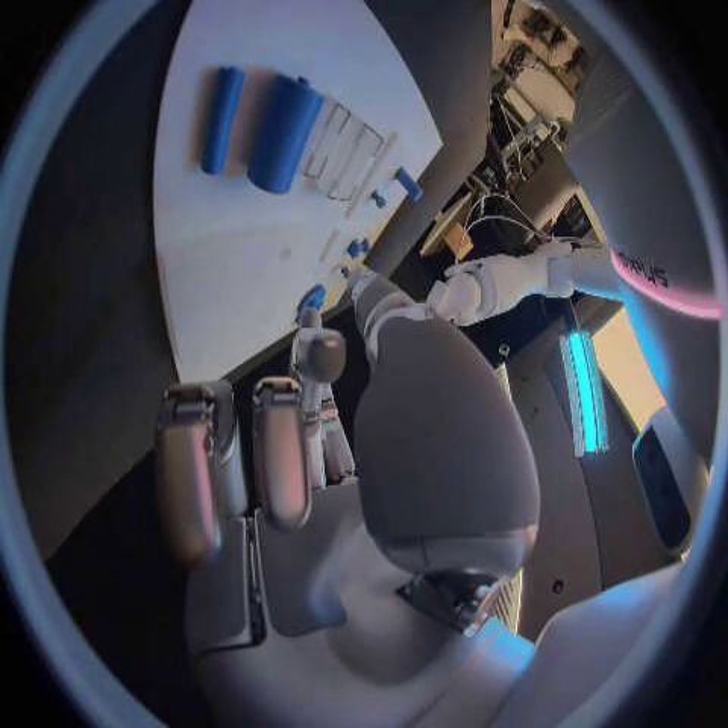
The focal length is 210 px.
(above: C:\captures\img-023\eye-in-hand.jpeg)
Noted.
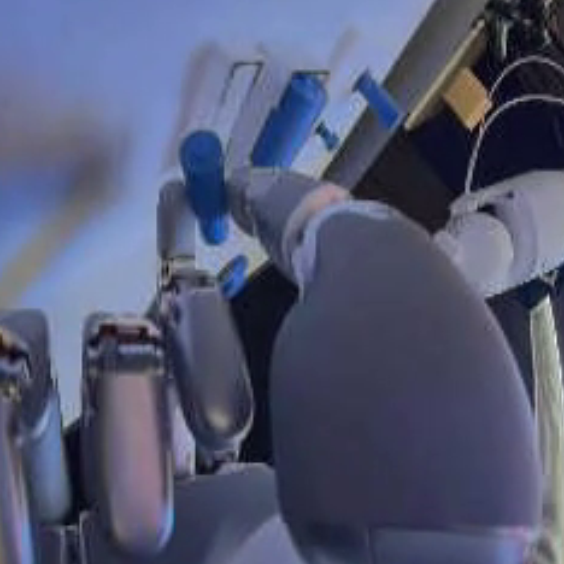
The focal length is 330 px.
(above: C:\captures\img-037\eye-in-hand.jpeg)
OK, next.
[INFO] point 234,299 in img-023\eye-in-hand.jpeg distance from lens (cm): 20.0
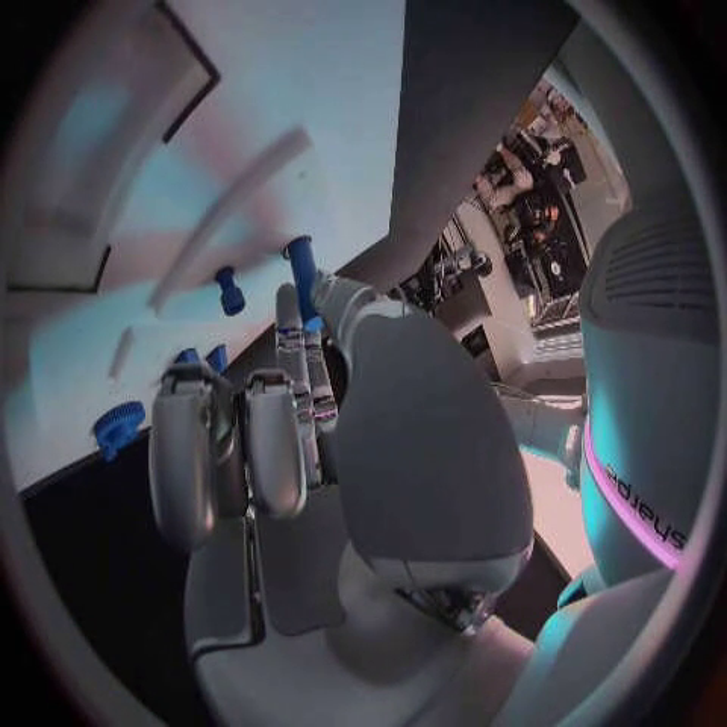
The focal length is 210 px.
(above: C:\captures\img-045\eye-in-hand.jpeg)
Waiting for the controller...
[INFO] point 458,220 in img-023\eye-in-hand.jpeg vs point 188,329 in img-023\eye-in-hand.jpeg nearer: point 188,329 in img-023\eye-in-hand.jpeg
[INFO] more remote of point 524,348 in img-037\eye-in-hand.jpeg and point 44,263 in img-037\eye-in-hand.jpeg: point 524,348 in img-037\eye-in-hand.jpeg
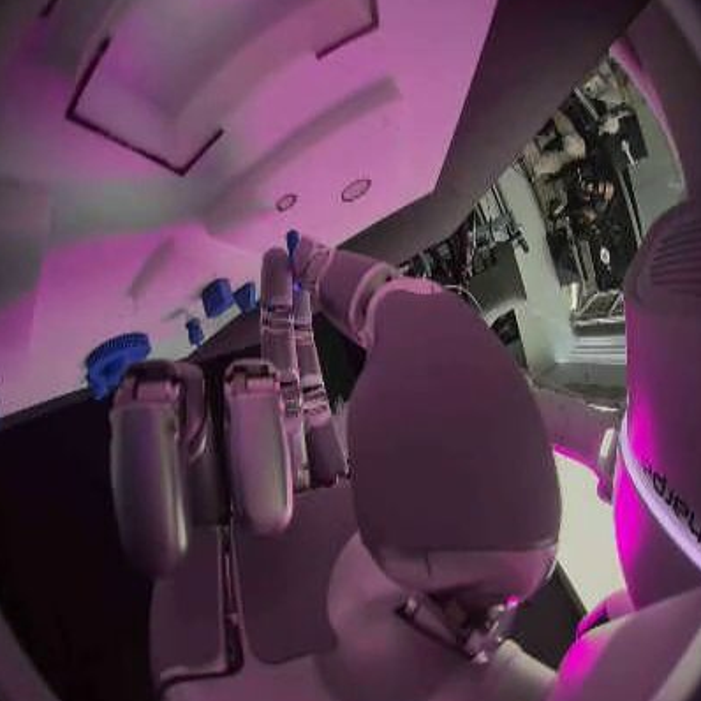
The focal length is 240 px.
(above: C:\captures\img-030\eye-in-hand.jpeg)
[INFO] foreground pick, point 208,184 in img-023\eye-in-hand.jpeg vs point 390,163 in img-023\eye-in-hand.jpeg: point 208,184 in img-023\eye-in-hand.jpeg
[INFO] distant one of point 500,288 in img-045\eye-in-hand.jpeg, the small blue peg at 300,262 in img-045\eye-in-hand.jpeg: point 500,288 in img-045\eye-in-hand.jpeg
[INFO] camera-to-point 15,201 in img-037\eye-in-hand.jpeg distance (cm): 8.6
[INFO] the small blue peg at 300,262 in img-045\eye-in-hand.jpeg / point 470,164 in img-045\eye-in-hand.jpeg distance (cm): 20.2
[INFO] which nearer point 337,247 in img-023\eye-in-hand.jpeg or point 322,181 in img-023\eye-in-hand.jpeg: point 322,181 in img-023\eye-in-hand.jpeg
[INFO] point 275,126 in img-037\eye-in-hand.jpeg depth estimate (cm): 15.6
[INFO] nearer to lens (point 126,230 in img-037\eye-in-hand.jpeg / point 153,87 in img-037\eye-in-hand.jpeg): point 153,87 in img-037\eye-in-hand.jpeg
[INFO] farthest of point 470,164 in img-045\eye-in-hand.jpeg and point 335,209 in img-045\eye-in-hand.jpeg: point 470,164 in img-045\eye-in-hand.jpeg
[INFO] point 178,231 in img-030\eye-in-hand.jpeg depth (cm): 9.7
